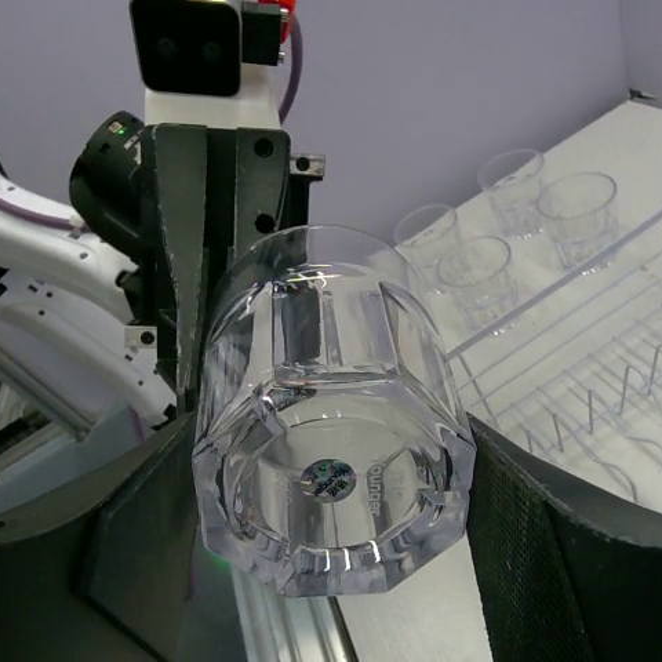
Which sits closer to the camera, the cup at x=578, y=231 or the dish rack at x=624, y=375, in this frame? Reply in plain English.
Between the dish rack at x=624, y=375 and the cup at x=578, y=231, the nearer to the camera turns out to be the dish rack.
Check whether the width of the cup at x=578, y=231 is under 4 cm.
no
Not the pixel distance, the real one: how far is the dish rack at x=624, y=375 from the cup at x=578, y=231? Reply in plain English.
The straight-line distance between the dish rack at x=624, y=375 and the cup at x=578, y=231 is 0.178 m.
